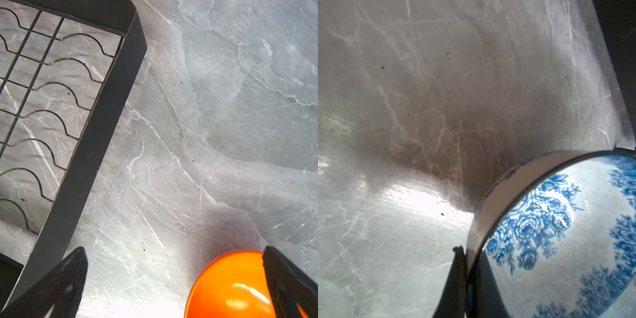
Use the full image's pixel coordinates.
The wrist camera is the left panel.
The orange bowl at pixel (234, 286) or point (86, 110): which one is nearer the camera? the orange bowl at pixel (234, 286)
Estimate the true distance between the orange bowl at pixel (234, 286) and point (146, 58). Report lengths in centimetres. roughly 27.5 cm
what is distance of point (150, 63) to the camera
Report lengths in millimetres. roughly 243 mm
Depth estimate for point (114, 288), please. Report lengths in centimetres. roughly 21.2 cm
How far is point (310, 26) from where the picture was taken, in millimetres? roughly 217 mm
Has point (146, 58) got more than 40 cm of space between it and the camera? no
